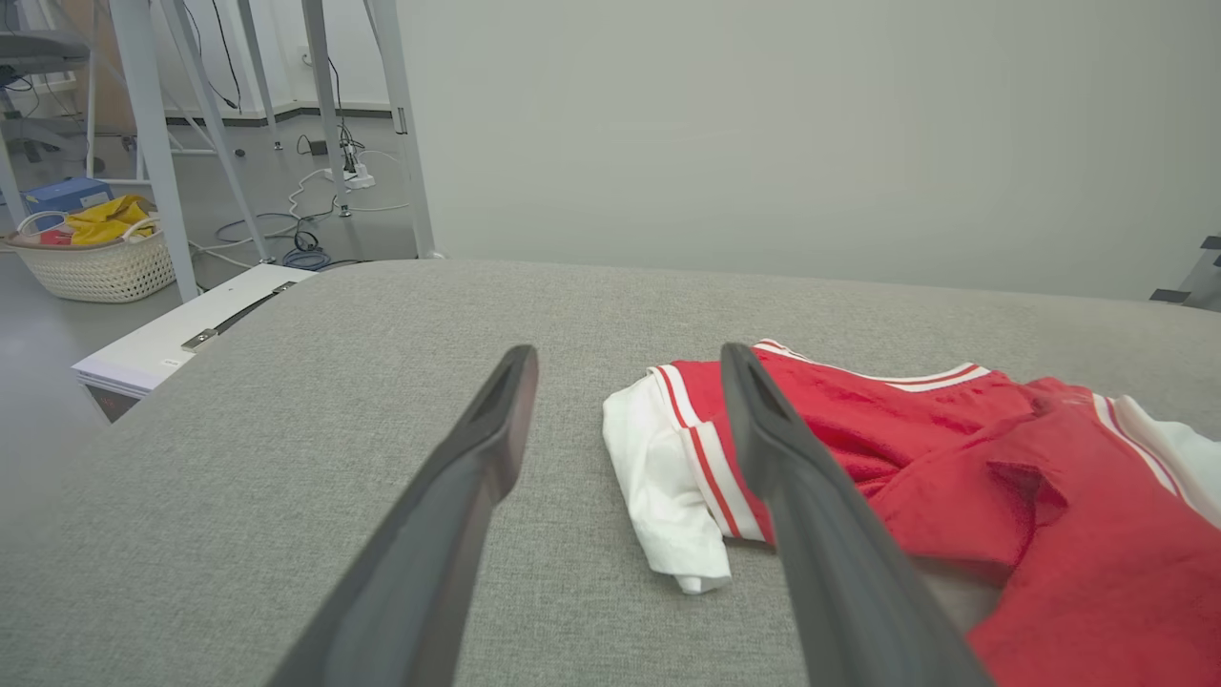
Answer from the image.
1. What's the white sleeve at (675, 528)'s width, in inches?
1.3
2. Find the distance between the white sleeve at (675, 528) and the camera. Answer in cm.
19.9
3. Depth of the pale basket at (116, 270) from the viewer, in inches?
38.2
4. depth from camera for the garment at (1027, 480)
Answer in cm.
20.1
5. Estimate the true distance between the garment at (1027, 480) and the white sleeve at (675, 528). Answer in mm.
160
